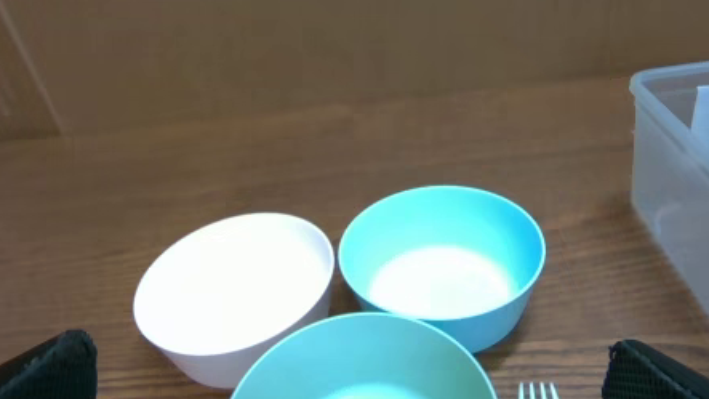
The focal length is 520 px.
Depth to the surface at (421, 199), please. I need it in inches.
Estimated at 14.2 inches.
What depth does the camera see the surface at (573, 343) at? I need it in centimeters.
29.3 centimeters from the camera.
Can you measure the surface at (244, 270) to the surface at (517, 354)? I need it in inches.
Around 7.5 inches.
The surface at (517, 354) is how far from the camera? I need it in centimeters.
The surface at (517, 354) sits about 29.3 centimeters away.
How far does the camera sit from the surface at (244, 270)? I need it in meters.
0.374 meters from the camera.
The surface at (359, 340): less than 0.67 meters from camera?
yes
